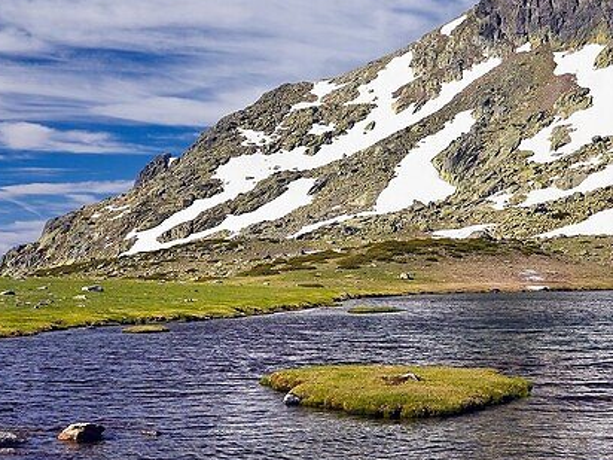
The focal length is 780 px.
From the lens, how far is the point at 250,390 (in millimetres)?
74007

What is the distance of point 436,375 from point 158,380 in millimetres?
28527

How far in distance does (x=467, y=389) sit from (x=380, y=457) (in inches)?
773

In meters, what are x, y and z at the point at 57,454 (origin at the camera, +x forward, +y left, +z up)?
(51.27, 15.64, -14.68)

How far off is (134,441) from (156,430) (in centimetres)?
330

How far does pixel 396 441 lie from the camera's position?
52363 mm

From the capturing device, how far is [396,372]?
73182mm

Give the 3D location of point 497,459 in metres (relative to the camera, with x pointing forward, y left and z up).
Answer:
(46.18, -11.92, -14.37)

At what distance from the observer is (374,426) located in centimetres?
5755

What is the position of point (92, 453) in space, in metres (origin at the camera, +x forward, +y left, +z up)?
(51.56, 13.54, -14.73)

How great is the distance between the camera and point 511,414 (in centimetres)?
5910

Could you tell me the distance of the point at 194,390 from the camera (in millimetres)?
74769

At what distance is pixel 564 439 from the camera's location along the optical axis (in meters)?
49.9

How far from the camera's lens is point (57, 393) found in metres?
73.9

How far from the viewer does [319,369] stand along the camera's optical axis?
77872 mm
